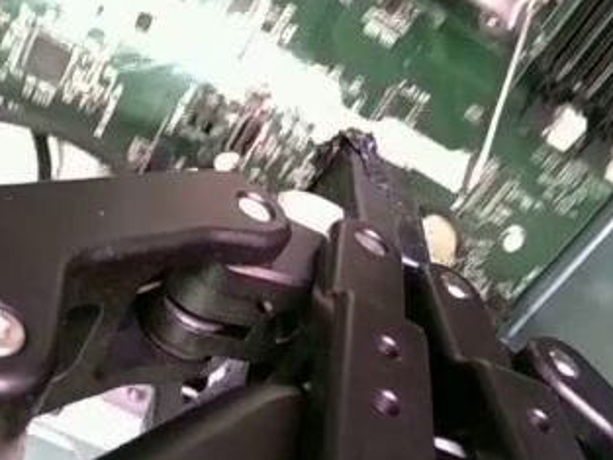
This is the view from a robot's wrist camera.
[request] Is the spot at pixel (x=67, y=365) out past 20 cm from the camera?
[reply] no
[request] Is the spot at pixel (x=335, y=341) more in the foreground than the spot at pixel (x=590, y=59)?
[reply] yes
[request] Distance of the spot at pixel (x=351, y=457) from camera < 16 cm?
[reply] yes
[request] What is the Euclidean distance between the spot at pixel (x=496, y=459) and the spot at pixel (x=335, y=341)? Report lengths in centimetres. Reply in plain English.
[reply] The distance is about 2.4 cm.
[request] For this image, determine the depth of the spot at pixel (x=281, y=10). Report lengths in centimetres. Reply in plain English.
[reply] It's 21.3 cm away.
[request] depth from camera for the spot at pixel (x=496, y=459)
Report lengths in centimetres. Reply in plain English.
[reply] The camera is 9.1 cm from the spot at pixel (x=496, y=459).
[request] I want to know how far the spot at pixel (x=516, y=376) is from the camera. Report lengths in centimetres. Reply in plain English.
[reply] Approximately 10.6 cm.
